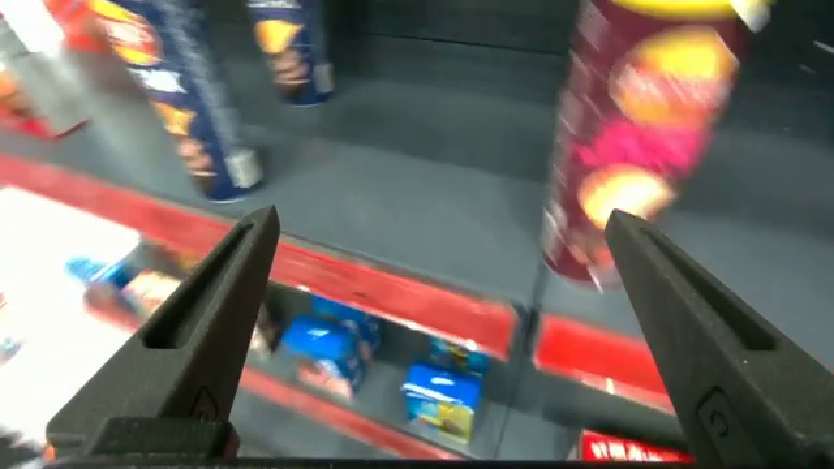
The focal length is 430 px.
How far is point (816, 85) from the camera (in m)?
0.460
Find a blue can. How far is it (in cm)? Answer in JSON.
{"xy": [154, 28], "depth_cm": 29.9}
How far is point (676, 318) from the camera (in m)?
0.089
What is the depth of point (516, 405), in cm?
66.4
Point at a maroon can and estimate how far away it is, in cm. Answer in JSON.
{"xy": [656, 50], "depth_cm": 19.2}
